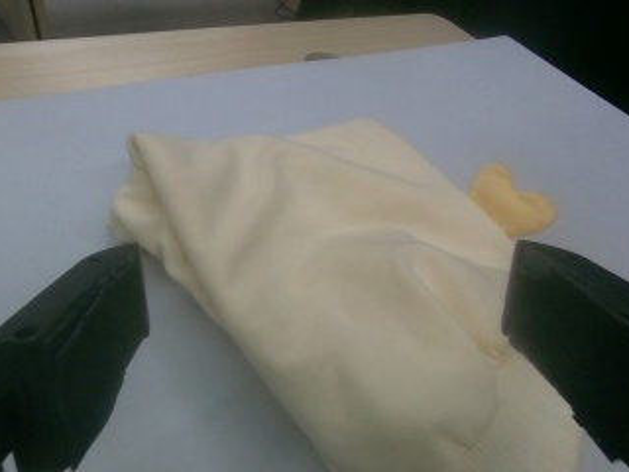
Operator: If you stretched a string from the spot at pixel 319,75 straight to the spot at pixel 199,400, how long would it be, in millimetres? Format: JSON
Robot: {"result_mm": 266}
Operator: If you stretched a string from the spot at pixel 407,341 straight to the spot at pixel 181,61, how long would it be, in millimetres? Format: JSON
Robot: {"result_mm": 300}
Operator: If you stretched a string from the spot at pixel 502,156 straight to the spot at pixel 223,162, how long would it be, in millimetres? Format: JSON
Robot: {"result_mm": 232}
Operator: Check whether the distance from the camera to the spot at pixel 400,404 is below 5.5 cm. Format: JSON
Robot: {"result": false}
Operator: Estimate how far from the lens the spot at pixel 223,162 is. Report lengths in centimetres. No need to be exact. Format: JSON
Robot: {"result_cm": 20}
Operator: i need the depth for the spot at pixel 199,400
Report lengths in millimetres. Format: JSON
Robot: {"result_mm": 160}
